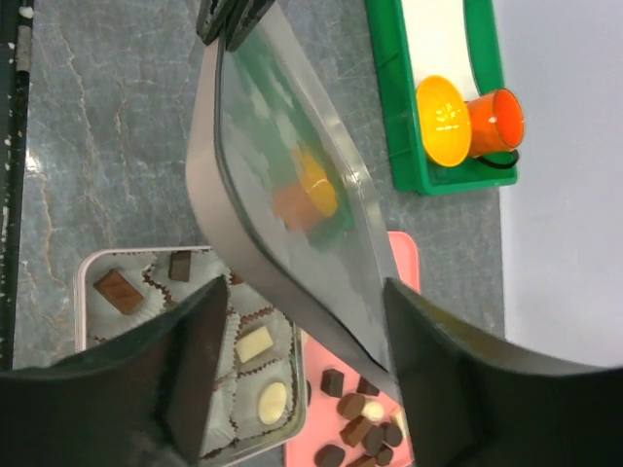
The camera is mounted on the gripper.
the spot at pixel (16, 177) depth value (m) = 0.287
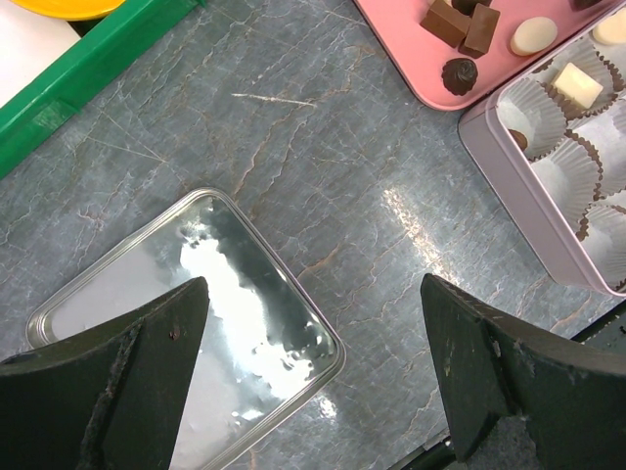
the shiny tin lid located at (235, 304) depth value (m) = 0.307
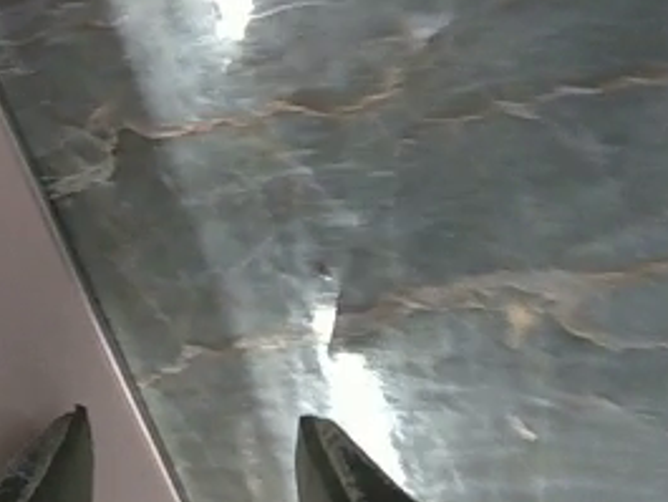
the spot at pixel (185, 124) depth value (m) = 0.134
